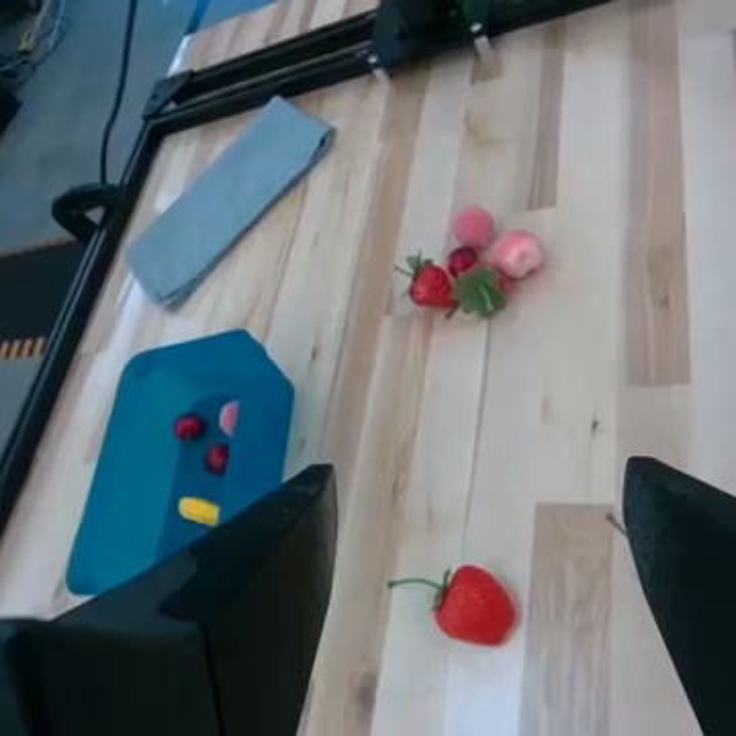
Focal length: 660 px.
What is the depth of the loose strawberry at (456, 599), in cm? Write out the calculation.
Real size ≈ 3.8 cm
Edge pixels: (438, 622), (483, 569)
Apparent size = √((483 − 438)² + (622 − 569)²) = 70 px
Depth = focal length × real size / apparent size = 660 × 3.8 / 70 = 35.8 cm
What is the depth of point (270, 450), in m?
0.480
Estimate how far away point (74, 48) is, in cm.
331.9
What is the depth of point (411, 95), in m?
0.626
